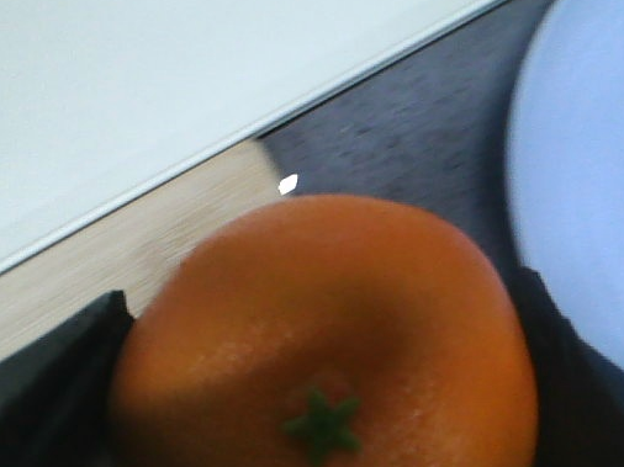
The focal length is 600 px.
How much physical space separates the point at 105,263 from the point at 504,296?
136 millimetres

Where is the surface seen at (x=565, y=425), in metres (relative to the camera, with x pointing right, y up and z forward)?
(0.038, -0.028, 0.090)

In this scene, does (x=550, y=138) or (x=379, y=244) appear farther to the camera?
(x=550, y=138)

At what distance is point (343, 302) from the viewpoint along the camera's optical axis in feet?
0.294

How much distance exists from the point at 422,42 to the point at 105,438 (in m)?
0.181

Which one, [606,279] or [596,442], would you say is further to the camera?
[606,279]

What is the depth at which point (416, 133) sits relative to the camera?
0.733 feet

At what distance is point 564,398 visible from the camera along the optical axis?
91 mm

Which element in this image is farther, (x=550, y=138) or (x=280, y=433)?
(x=550, y=138)

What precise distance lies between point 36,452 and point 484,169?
0.179 metres

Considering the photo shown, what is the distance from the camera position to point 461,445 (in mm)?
83

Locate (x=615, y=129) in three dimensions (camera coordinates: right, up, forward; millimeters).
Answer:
(110, 37, 214)

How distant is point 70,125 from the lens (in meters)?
0.225

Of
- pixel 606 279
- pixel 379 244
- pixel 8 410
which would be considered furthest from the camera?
pixel 606 279

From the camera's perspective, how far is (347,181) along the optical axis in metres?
0.219

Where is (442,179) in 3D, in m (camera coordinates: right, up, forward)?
(0.048, 0.020, 0.219)

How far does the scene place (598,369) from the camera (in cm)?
8.5

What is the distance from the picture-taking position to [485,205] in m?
0.216

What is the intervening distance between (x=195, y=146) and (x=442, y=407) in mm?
152

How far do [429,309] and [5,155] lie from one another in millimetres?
187

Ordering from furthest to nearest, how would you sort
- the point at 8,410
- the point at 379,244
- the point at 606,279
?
the point at 606,279
the point at 379,244
the point at 8,410

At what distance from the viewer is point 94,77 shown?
23.0 centimetres

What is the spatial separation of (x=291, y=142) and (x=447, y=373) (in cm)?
15.0
